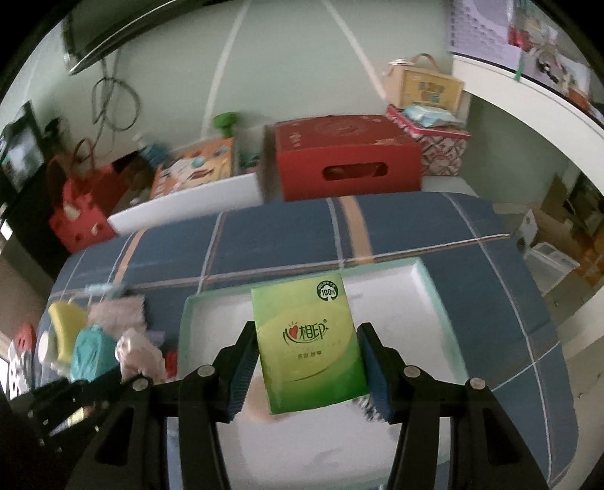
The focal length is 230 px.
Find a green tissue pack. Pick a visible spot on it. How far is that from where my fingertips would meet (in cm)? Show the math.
Where the fingertips would meet: at (307, 329), depth ~ 12.9 cm
Green tissue pack: at (307, 343), depth ~ 9.9 cm
Forward = object depth - fingertip depth = 9.9 - 12.9 = -3.0 cm
Right of the fingertips ~ 0.0 cm
Down from the fingertips ~ -0.2 cm
Straight-line distance = sqrt(forward**2 + right**2 + down**2) = sqrt((-3.0)**2 + 0.0**2 + (-0.2)**2) = 3.0 cm
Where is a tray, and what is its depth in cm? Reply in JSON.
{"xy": [438, 301], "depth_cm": 22.8}
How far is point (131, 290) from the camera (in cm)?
31.4
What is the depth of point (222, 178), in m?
0.455
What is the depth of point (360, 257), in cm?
31.2
